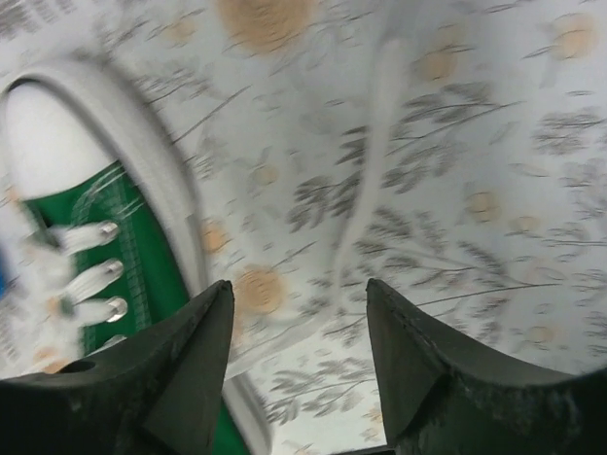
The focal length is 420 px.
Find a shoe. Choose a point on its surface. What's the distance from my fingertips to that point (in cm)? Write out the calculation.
Where the fingertips would meet: pixel (299, 289), depth ≈ 14.9 cm
Shoe: pixel (101, 190), depth ≈ 18.4 cm
Ahead = object depth − fingertip depth = 18.4 − 14.9 = 3.5 cm
Right of the fingertips ≈ -8.7 cm
Down from the fingertips ≈ -3.9 cm
Total distance = √(ahead² + right² + down²) = √(3.5² + (-8.7)² + (-3.9)²) = 10.2 cm
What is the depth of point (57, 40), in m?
0.21
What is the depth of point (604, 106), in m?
0.16
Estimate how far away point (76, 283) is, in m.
0.18
